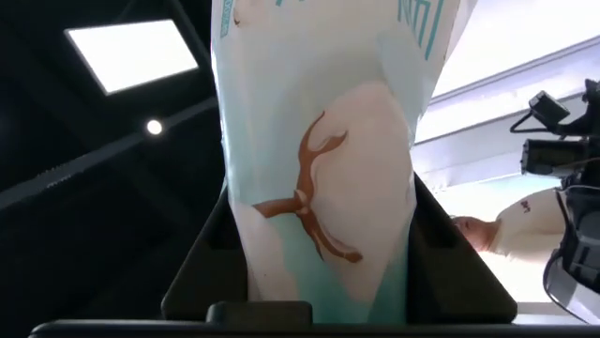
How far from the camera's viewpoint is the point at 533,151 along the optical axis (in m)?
0.403
